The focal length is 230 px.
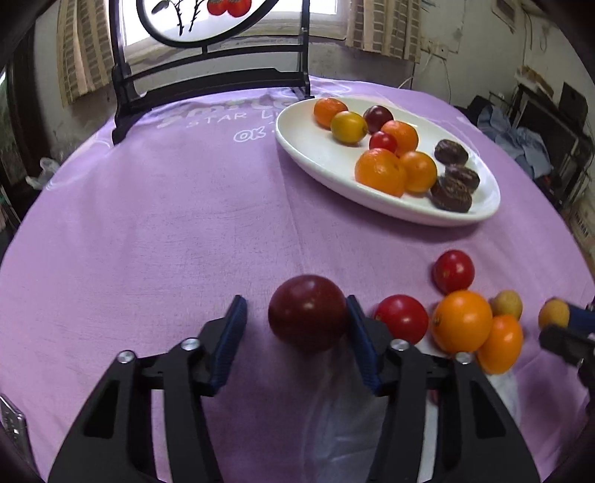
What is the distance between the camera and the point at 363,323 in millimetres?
90

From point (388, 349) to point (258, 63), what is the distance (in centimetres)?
106.5

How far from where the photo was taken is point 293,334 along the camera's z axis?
0.09 m

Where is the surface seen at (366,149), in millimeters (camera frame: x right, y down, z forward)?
(81, -106, 230)

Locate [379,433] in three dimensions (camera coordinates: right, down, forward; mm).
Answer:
(43, 95, 80)

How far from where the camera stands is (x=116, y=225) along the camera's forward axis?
15.6cm

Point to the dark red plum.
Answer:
(308,313)

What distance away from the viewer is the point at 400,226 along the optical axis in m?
0.17

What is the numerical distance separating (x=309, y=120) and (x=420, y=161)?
14.6cm

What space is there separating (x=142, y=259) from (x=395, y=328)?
16.5cm

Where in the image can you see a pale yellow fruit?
[507, 305]

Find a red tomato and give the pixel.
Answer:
[402,318]

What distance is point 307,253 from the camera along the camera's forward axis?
14.7 centimetres

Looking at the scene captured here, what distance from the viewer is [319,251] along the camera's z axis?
0.15 metres

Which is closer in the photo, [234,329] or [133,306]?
[234,329]

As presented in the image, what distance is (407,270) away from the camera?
0.461 ft

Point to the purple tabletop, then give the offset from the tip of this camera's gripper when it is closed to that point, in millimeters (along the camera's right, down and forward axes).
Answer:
(167, 223), offset (-99, -51, 29)

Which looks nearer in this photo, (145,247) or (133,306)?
(133,306)

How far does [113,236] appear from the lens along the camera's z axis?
149 millimetres

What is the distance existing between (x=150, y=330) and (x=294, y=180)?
6.23 inches

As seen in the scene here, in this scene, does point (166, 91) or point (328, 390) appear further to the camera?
point (166, 91)
